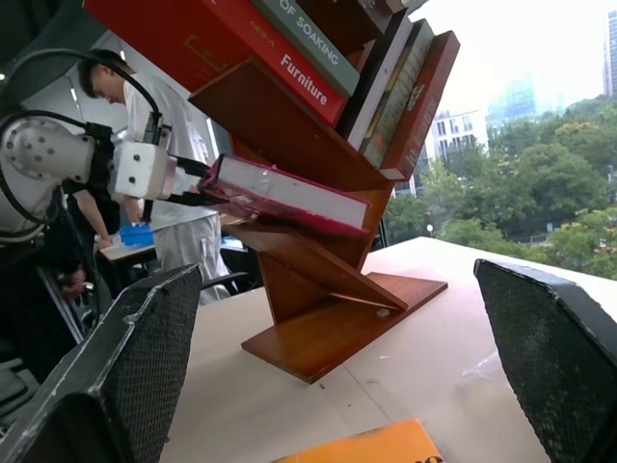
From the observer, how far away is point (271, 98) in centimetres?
39.1

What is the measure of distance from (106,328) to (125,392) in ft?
0.04

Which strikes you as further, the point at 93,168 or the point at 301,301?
the point at 301,301

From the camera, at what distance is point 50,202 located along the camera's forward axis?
1.309ft

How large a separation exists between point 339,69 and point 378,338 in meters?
0.31

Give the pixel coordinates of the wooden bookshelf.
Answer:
[328,289]

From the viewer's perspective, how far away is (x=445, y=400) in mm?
311

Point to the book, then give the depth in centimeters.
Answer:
(289,198), 34.0 centimeters

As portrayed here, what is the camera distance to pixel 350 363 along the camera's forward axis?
0.41m

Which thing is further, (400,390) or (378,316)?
(378,316)

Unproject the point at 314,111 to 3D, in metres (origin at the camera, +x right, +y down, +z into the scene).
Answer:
(0.012, -0.127, 0.398)

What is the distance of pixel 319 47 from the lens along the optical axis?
38.1cm

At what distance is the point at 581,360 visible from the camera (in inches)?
2.46

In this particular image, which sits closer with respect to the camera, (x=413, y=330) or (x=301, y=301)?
(x=413, y=330)

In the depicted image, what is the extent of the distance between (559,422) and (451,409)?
0.27 m

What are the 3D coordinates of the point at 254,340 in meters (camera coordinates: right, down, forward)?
(-0.067, 0.150, 0.515)

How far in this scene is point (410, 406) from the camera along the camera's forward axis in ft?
1.05

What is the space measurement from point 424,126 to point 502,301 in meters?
0.40

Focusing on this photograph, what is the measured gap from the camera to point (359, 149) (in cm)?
43.3
